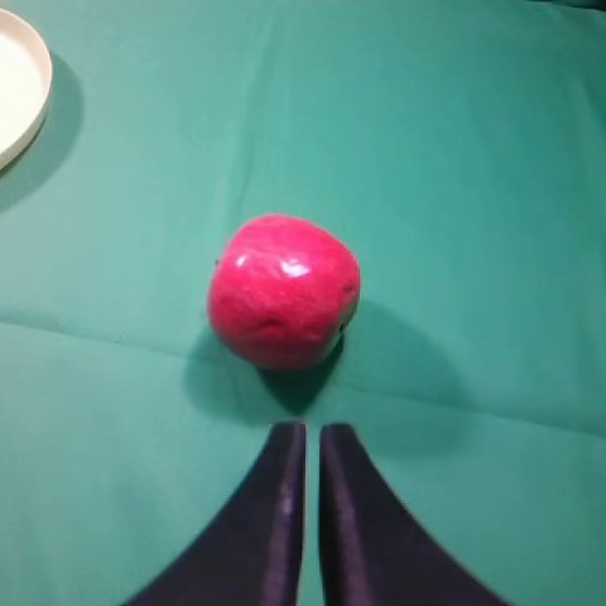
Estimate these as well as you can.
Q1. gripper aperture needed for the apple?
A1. 7.2 cm

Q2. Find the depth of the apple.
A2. 29.5 cm

